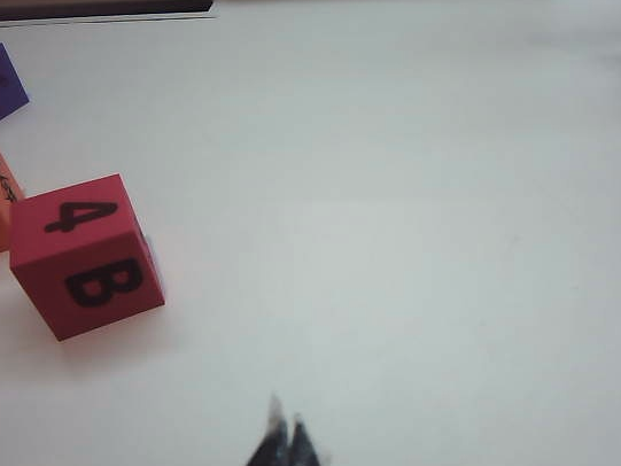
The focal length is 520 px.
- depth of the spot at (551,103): 0.387m.
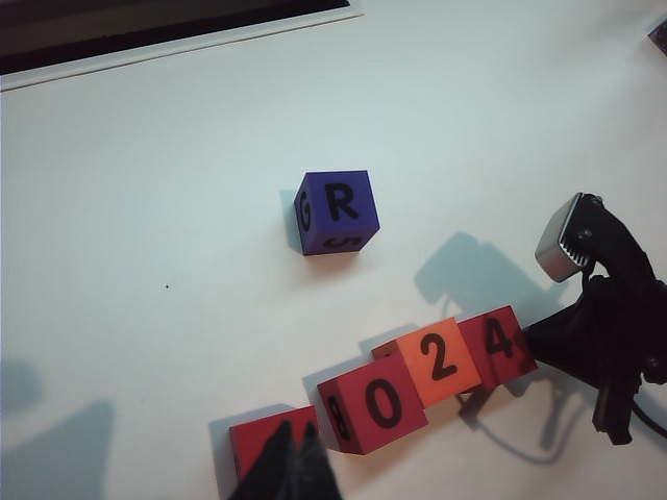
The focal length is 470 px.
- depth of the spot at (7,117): 0.357m.
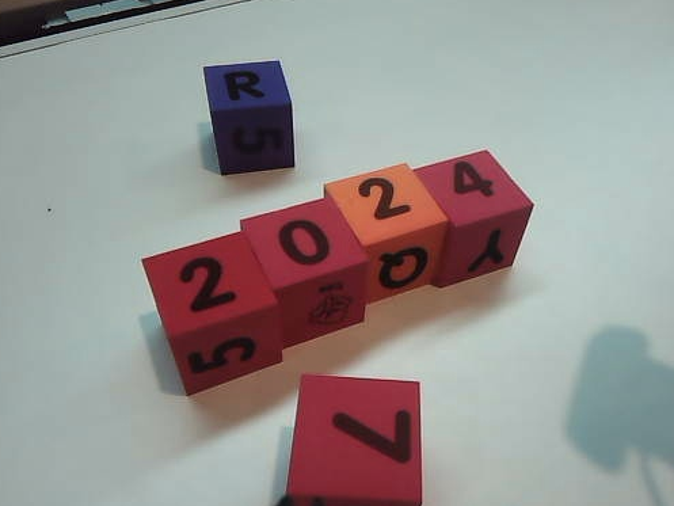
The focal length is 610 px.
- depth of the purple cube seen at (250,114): 0.387m.
